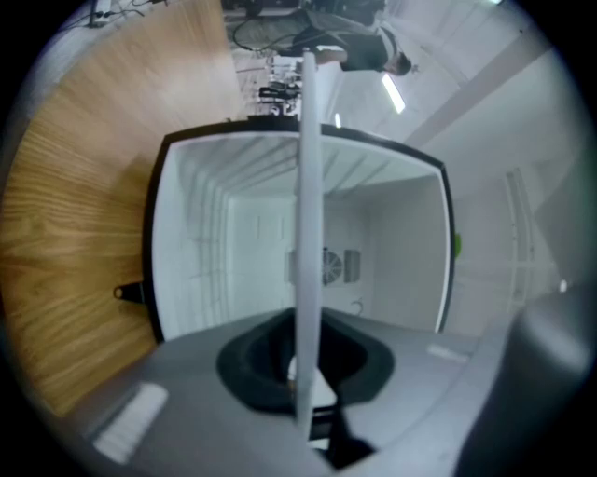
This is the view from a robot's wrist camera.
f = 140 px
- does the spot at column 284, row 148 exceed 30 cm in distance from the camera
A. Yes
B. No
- B
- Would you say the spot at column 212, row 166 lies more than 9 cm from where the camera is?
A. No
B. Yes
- B
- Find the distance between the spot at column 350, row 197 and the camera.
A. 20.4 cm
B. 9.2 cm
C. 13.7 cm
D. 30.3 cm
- D
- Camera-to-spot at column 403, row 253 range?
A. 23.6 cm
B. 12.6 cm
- A
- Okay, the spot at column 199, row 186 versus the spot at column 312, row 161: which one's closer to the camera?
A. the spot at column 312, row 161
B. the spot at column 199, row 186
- A
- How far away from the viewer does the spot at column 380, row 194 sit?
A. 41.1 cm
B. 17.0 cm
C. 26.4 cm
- C
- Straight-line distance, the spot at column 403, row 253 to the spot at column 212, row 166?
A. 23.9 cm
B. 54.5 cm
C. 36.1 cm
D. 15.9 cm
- C
